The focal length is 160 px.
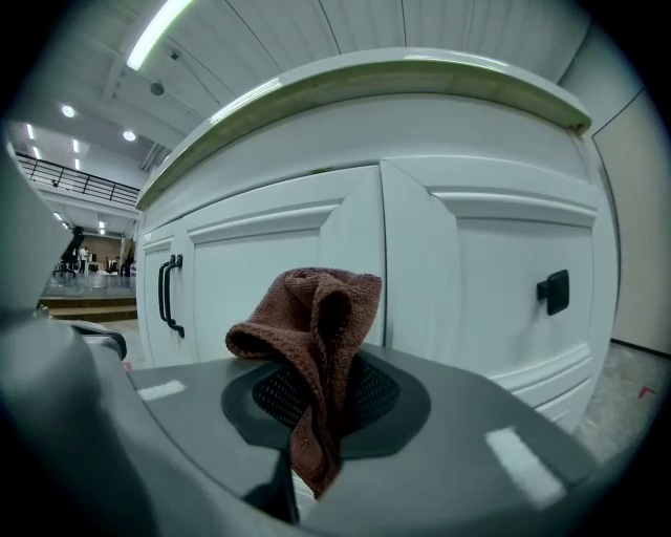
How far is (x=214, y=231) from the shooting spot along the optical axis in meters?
0.159

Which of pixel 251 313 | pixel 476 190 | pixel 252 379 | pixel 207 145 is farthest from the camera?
pixel 207 145

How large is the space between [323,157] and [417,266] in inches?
4.70

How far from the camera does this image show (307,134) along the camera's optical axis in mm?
132

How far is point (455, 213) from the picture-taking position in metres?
0.091

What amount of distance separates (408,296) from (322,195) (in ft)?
0.326

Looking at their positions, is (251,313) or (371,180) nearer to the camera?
(371,180)

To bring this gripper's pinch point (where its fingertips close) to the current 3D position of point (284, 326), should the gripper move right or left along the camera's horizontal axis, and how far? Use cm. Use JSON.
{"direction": "left", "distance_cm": 2.6}

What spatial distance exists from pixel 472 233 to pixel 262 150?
215 millimetres

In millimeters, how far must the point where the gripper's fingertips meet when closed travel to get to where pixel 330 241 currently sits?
70

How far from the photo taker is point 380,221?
0.108 m

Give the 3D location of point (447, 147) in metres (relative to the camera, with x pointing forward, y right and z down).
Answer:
(0.097, 0.092, -0.095)

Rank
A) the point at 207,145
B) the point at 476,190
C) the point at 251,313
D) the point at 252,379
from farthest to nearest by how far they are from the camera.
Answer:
the point at 207,145, the point at 251,313, the point at 476,190, the point at 252,379

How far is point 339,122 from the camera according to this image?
0.124 metres

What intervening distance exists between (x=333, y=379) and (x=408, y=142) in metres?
0.178

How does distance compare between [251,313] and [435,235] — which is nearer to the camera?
[435,235]

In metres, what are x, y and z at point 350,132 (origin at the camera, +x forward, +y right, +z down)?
(0.120, 0.014, -0.119)

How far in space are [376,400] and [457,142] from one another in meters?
0.189

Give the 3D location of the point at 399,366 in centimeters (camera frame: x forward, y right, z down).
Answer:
(6.3, 3.0, 4.8)

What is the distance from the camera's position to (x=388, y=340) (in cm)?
10.1

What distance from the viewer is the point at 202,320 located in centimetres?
16.5

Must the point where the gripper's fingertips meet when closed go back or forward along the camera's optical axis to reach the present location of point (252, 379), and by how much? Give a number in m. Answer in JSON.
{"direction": "back", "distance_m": 0.055}

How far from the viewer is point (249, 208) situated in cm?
14.4

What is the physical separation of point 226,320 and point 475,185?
0.260 metres

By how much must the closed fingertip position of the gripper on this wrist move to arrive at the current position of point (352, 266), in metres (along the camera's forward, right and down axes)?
(0.006, 0.020, -0.050)

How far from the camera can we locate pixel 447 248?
0.093 metres

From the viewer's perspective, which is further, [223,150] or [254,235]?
[223,150]
